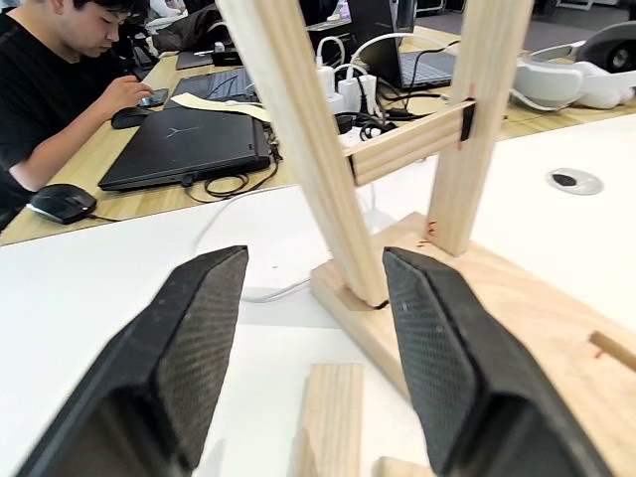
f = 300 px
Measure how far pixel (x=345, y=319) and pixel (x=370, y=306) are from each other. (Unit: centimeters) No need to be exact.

Straight line: 2 centimetres.

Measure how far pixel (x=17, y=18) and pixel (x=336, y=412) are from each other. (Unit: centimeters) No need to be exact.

Straight line: 107 centimetres.

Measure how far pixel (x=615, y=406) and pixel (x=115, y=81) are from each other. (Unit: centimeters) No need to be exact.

Straight line: 97 centimetres.

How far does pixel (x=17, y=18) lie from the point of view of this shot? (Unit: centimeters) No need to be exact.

About 67 centimetres from the camera.

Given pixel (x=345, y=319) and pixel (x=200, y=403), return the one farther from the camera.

Pixel (x=345, y=319) sits farther back.

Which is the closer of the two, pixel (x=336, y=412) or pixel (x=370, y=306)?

Pixel (x=336, y=412) is closest.

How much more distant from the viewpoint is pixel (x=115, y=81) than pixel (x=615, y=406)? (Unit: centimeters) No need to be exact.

By about 56 centimetres.

